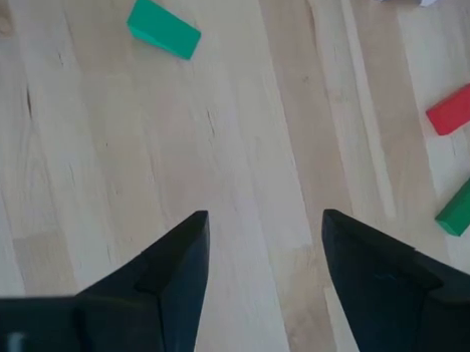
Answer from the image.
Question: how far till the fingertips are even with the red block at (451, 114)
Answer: 23.4 cm ahead.

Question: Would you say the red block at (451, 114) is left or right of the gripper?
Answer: It's right for the red block at (451, 114).

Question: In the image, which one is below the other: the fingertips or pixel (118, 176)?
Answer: In the image, the fingertips are below pixel (118, 176).

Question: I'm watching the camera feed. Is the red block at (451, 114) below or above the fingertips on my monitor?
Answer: The red block at (451, 114) appears above the fingertips in the picture.

